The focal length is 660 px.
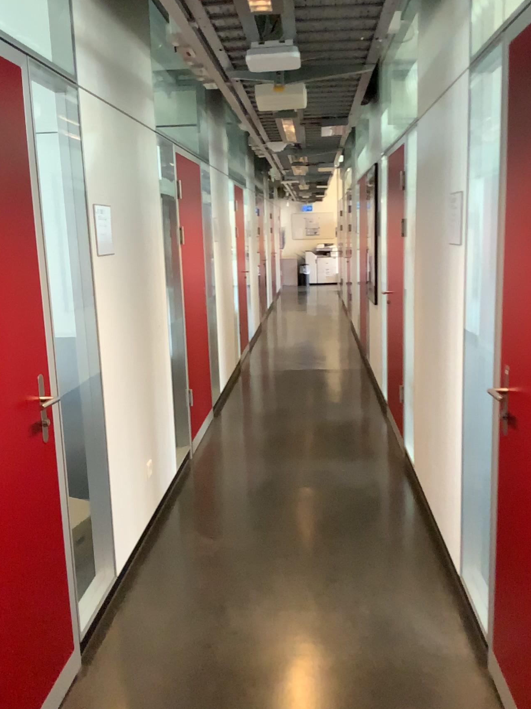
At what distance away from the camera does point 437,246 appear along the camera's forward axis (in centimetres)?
323

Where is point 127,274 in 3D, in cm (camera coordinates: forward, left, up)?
(324, 68, 39)

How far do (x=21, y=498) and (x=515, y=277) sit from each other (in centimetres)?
161

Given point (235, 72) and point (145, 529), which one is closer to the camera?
point (235, 72)

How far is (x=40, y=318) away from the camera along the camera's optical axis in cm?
211

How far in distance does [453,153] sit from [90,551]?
2.36m

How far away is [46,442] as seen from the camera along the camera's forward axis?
2173 mm

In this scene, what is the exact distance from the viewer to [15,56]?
2.04m

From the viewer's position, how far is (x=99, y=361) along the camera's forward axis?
9.19 feet

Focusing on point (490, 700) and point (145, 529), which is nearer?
point (490, 700)

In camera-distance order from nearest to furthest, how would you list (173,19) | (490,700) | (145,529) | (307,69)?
1. (490,700)
2. (173,19)
3. (307,69)
4. (145,529)

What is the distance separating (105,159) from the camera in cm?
289

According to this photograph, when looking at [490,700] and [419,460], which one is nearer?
[490,700]

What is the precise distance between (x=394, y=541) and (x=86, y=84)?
2535 millimetres

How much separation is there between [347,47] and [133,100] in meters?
1.24

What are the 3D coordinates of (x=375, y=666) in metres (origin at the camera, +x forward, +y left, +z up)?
(2.39, -0.40, -1.12)

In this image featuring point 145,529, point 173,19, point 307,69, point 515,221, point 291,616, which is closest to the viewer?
point 515,221

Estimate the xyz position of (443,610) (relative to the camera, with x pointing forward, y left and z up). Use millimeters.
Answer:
(2699, -728, -1041)

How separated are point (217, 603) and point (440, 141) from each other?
2.30 meters

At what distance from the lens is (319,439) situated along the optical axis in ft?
16.0

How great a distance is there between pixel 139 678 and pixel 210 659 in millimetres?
262

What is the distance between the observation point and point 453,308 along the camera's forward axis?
2994mm

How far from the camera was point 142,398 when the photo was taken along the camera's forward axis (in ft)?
11.5
